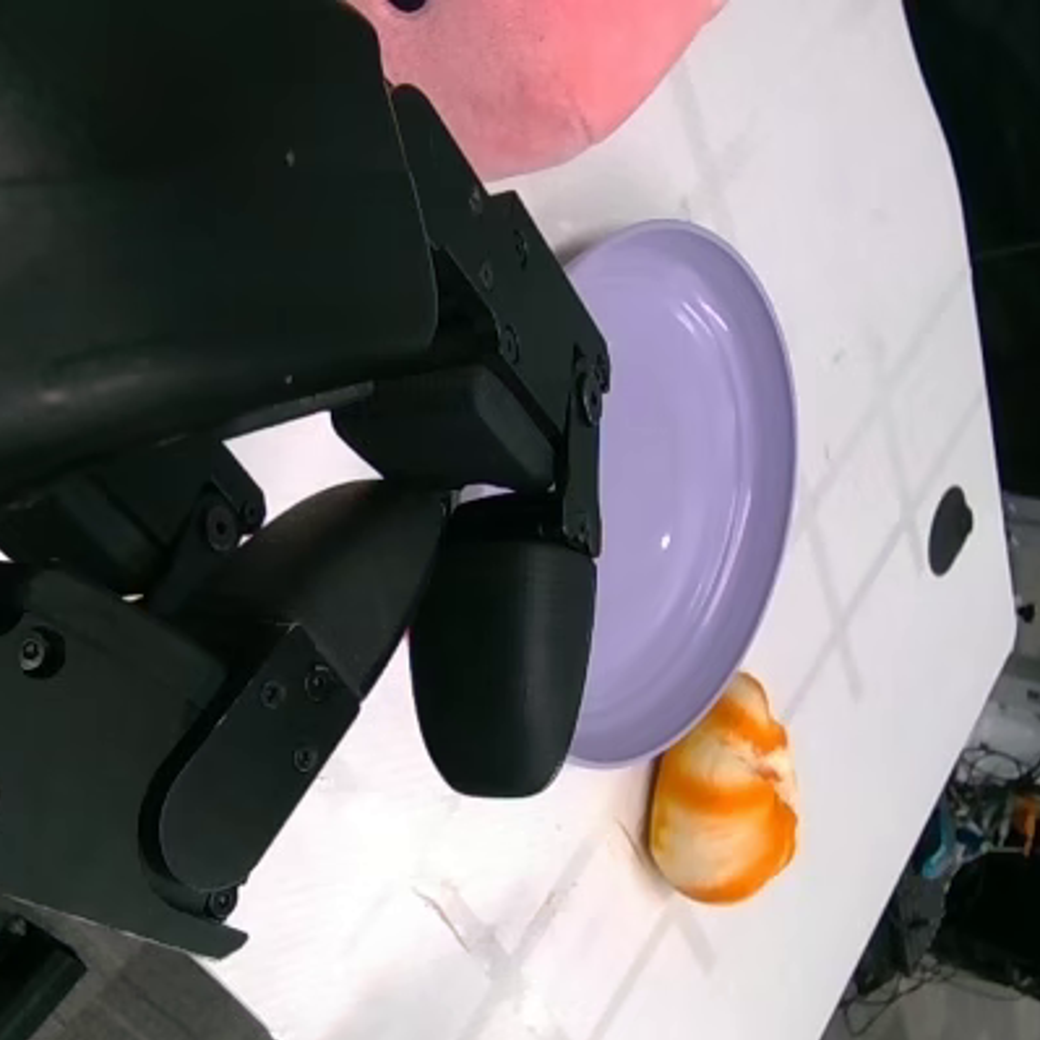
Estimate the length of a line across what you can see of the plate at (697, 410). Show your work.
True span ~ 20.4 cm
Edge pixels: (682, 222), (684, 730)
Span in pixels = sqrt((684 - 682)**2 + (730 - 222)**2) = 508 px
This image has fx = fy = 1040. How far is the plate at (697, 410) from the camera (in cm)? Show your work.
Distance from the camera = focal length * true span / span in pixels = 1040 * 20.4 / 508 = 41.8 cm
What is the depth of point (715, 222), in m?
0.424
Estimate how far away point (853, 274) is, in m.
0.516
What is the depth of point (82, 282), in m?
0.067
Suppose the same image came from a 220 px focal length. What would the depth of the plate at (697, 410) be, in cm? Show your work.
Distance from the camera = focal length * true span / span in pixels = 220 * 20.4 / 508 = 8.8 cm
